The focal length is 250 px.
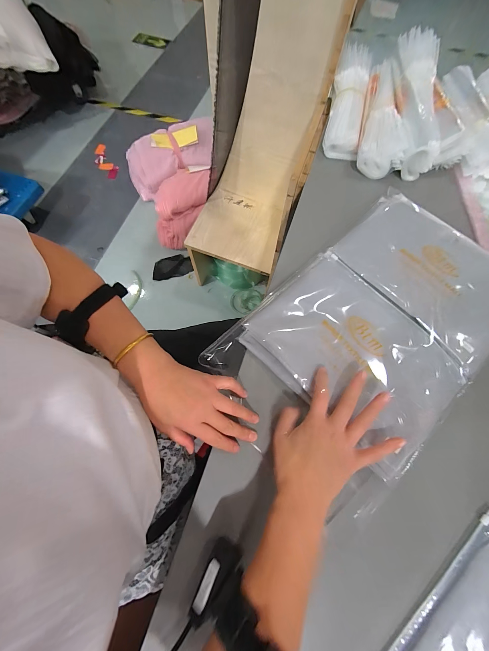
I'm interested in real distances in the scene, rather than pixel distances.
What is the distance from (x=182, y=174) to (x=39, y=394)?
1291mm

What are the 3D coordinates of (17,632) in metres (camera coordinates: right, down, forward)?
(-0.117, 0.159, 0.127)

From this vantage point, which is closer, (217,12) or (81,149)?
(217,12)

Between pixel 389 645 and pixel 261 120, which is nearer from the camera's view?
pixel 389 645

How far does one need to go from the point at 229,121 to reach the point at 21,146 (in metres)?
1.519

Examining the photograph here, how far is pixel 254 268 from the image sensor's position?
890 mm

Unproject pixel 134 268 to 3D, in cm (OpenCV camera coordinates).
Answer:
(-54.5, -28.6, 122.4)

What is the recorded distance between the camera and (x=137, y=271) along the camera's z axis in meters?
1.222

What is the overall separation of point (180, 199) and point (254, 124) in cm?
53.7

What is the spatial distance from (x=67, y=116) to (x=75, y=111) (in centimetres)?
7.6

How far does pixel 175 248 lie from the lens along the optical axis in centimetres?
121.5

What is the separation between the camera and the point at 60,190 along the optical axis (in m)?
1.393

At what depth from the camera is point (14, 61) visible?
115.0 centimetres

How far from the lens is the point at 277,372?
379 mm

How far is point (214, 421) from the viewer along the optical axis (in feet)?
1.087

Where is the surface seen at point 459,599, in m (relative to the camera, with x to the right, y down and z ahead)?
(0.261, 0.333, 0.299)

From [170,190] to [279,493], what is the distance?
1331 mm

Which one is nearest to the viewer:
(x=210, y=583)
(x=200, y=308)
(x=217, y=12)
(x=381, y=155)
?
(x=210, y=583)

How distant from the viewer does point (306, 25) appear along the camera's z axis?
0.547 m

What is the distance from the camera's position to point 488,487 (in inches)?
15.50

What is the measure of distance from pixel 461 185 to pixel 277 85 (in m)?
0.530

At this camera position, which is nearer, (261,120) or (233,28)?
(233,28)

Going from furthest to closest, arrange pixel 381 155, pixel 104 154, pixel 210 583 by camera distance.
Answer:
pixel 104 154
pixel 381 155
pixel 210 583
